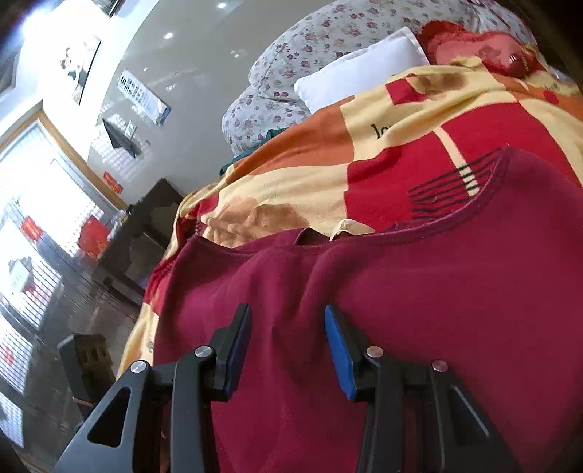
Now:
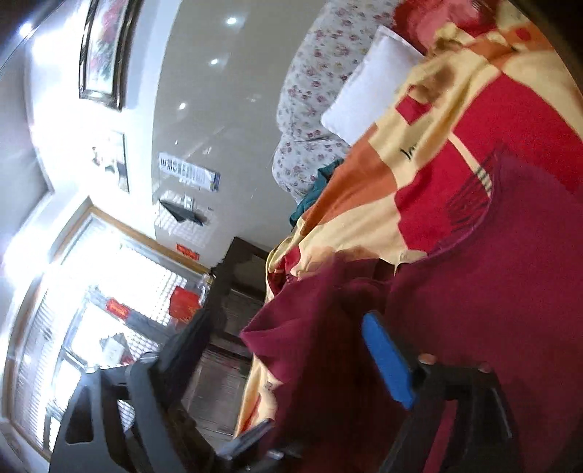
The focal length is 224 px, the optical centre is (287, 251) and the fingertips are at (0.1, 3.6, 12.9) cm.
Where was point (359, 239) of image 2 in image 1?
[290, 198]
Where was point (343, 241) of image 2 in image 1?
[270, 195]
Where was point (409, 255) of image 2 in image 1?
[353, 226]
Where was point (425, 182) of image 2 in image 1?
[389, 163]
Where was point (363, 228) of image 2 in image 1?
[299, 188]
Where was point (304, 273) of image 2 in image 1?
[215, 221]
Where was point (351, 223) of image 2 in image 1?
[286, 180]
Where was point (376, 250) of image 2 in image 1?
[306, 215]
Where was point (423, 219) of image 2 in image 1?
[376, 197]
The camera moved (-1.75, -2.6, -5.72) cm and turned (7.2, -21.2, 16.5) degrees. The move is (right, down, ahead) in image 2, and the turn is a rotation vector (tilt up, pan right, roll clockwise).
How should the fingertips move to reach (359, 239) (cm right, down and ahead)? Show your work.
Match in image 1: (290, 198)
Lens distortion: small
With the camera's turn undone = (290, 198) rotated by (-7.2, 21.2, -16.5) degrees = (363, 214)
Disparity in y = 214 - 239 = -25 px
Pixels from centre = 214 - 251 = -37 px
Depth = (focal length * move down - pixels from centre * move ahead) / disparity = (224 * (-2.6) - (-37) * (-5.72)) / (-25) = (-582.4 - 211.64) / (-25) = -794.04 / (-25) = 31.8 cm
Right of the camera ~ 10.5 cm
Down from the camera ~ -1.7 cm
From the fingertips = (right, down, depth) - fingertips = (10.5, -1.7, 31.8) - (0.1, 3.6, 12.9) = (10.4, -5.3, 18.9) cm
Between the fingers? no
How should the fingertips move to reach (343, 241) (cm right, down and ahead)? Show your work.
Match in image 1: (270, 195)
Lens distortion: small
With the camera's turn undone = (270, 195) rotated by (-7.2, 21.2, -16.5) degrees = (342, 218)
Disparity in y = 218 - 241 = -23 px
Pixels from centre = 218 - 251 = -33 px
Depth = (focal length * move down - pixels from centre * move ahead) / disparity = (224 * (-2.6) - (-33) * (-5.72)) / (-23) = (-582.4 - 188.76) / (-23) = -771.16 / (-23) = 33.5 cm
Right of the camera = (x - centre x) * depth / focal length = (343 - 287) * 33.5 / 224 = 8.4 cm
Down from the camera = (y - centre y) * depth / focal length = (241 - 251) * 33.5 / 224 = -1.5 cm
From the fingertips = (right, down, depth) - fingertips = (8.4, -1.5, 33.5) - (0.1, 3.6, 12.9) = (8.3, -5.1, 20.6) cm
Between the fingers? no
